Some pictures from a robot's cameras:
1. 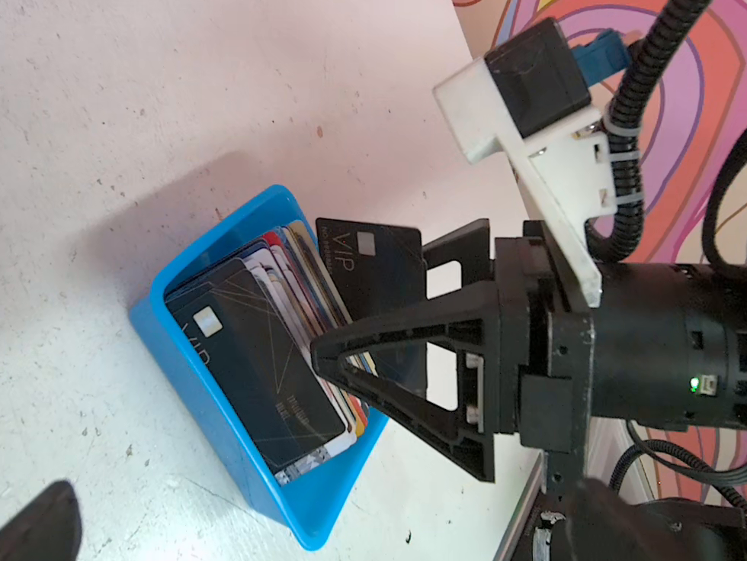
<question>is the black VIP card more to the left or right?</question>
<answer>left</answer>
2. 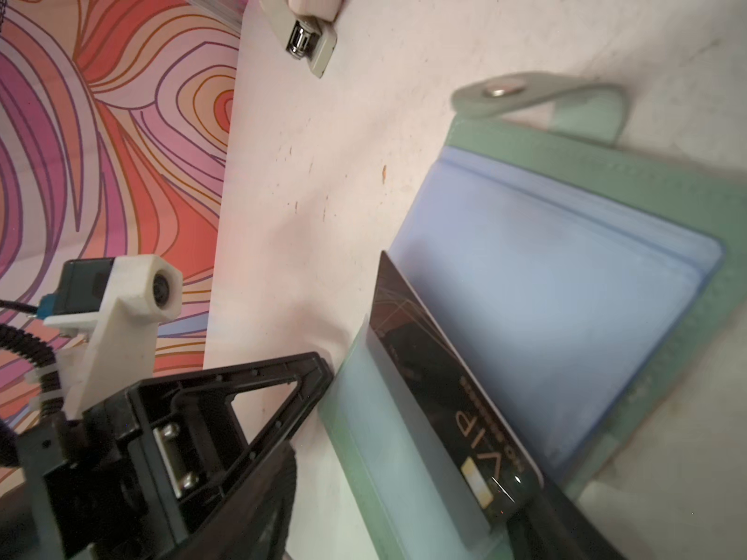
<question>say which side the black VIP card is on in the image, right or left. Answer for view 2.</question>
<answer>right</answer>
